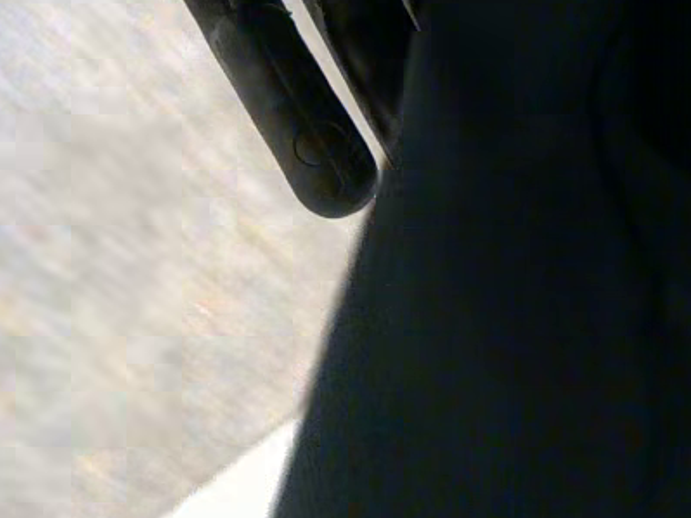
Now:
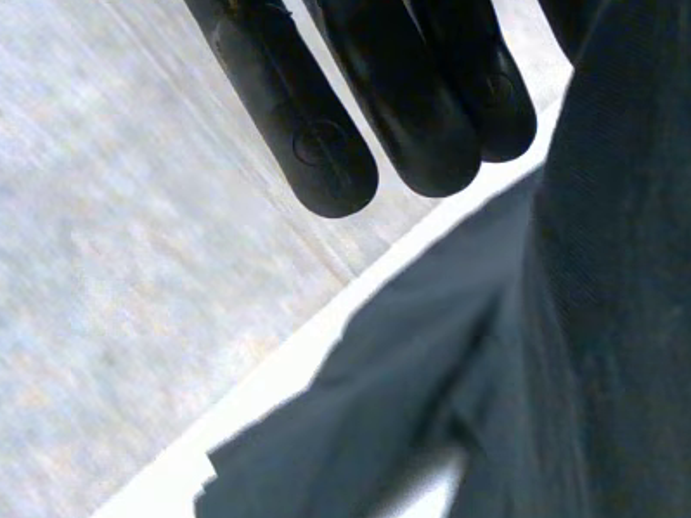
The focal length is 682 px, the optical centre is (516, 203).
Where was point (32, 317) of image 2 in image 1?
[95, 302]
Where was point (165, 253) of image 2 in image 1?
[250, 244]
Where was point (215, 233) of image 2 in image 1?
[308, 226]
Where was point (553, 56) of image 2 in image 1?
out of view
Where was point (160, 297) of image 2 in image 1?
[239, 294]
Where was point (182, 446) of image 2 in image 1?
[245, 471]
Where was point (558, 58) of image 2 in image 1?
out of view
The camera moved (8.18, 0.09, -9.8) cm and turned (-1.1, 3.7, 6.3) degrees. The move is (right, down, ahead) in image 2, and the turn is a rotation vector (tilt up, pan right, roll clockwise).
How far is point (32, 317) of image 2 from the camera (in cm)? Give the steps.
In image 1: (95, 302)
Lens distortion: small
With the camera's turn undone = (95, 302) rotated by (1.1, -3.7, -6.3) degrees = (47, 342)
Shift in y = 342 − 317 = 25 px
Pixels from centre = 342 − 203 = 139 px
Depth = (focal length × move down − pixels from centre × move ahead) / shift = (682 × 0.09 − 139 × (-9.8)) / 25 = (61.38 − (-1362.2)) / 25 = 1423.58 / 25 = 56.9 cm
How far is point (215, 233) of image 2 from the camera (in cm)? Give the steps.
In image 1: (308, 226)
Lens distortion: small
With the camera's turn undone = (308, 226) rotated by (1.1, -3.7, -6.3) degrees = (262, 239)
Shift in x = 262 − 215 = 47 px
Pixels from centre = 262 − 516 = -254 px
Depth = (focal length × move right − pixels from centre × move ahead) / shift = (682 × 8.18 − (-254) × (-9.8)) / 47 = (5578.76 − 2489.2) / 47 = 3089.56 / 47 = 65.7 cm
